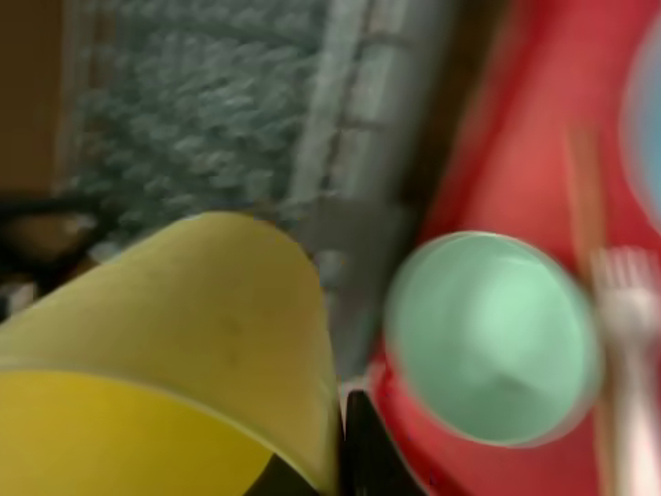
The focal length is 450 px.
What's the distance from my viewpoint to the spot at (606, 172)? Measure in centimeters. roughly 24.3 centimeters
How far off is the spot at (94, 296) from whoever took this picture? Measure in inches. roughly 3.0 inches
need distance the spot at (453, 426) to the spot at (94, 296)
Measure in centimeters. roughly 24.2 centimeters
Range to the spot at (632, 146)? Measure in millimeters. roughly 234 millimeters
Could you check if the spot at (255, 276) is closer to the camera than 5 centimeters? no
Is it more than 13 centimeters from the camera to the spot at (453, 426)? yes
